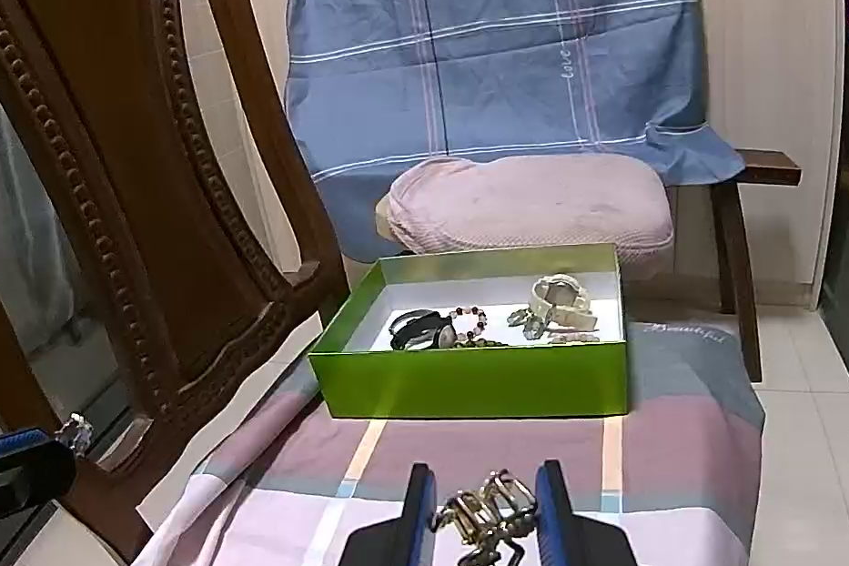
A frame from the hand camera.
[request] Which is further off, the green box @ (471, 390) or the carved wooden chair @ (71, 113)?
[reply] green box
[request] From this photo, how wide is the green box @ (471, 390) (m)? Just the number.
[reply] 0.305
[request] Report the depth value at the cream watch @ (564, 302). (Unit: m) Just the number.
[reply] 0.607
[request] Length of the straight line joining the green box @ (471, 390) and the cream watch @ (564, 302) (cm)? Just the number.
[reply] 18.8
